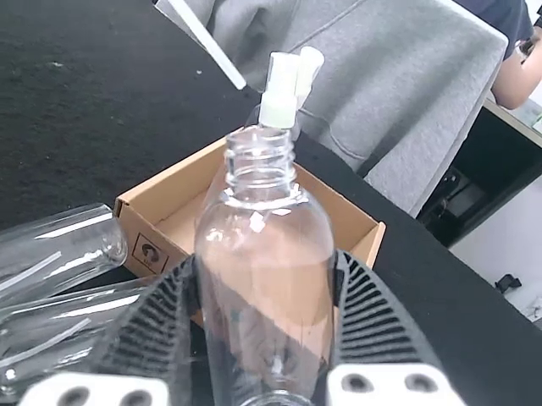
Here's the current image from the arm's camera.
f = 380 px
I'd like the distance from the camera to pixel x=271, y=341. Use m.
0.110 metres
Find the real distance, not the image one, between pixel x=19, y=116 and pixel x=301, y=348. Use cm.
29.7 centimetres
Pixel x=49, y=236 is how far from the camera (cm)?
23.2 centimetres
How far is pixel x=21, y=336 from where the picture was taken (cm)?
19.5 centimetres
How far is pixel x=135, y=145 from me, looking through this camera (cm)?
33.5 centimetres
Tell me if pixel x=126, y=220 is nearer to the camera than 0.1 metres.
no
